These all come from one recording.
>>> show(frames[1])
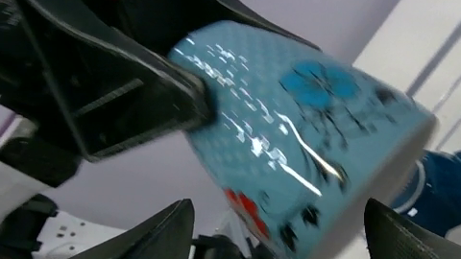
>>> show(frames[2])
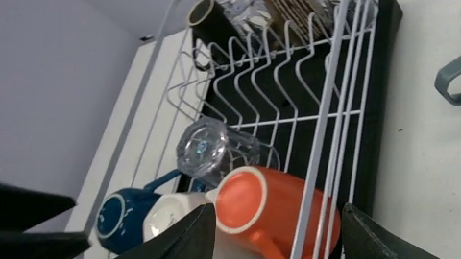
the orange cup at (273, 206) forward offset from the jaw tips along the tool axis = 7 cm.
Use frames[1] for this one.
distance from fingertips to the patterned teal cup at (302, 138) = 4 cm.
